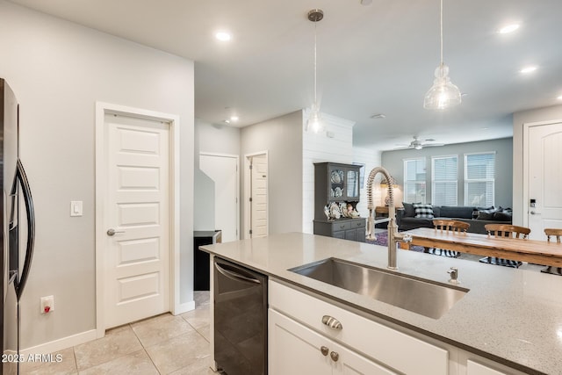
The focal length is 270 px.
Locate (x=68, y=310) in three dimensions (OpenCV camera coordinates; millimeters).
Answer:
(-1737, 1003, 2193)

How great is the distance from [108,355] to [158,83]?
95.0 inches

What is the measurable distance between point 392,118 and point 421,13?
3366 millimetres

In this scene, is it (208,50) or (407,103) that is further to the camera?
(407,103)

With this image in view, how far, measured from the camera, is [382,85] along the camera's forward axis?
3.57 metres

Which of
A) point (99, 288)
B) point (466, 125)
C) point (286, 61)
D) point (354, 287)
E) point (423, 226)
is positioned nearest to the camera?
point (354, 287)

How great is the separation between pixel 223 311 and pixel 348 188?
11.9 ft

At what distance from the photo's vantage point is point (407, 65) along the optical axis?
2.98 meters

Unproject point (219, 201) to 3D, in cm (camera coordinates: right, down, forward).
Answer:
(-127, 29, 552)

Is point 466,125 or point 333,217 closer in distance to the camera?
point 333,217

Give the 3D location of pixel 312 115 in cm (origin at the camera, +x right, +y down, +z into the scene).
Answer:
(28, -65, 243)

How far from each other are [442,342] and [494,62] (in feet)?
10.8

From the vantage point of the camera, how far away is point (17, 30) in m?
2.01

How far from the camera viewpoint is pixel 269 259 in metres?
1.64

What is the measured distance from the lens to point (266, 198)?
16.9ft

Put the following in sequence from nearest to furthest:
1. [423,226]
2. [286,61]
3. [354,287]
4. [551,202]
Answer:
[354,287] < [286,61] < [551,202] < [423,226]

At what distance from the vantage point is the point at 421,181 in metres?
8.95

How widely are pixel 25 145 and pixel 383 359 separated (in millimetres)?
2694

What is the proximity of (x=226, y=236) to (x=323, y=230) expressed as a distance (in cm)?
219

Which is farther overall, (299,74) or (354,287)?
(299,74)

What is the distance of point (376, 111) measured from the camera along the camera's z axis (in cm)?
479

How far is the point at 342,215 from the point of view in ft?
15.9

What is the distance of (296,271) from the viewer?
1491 millimetres
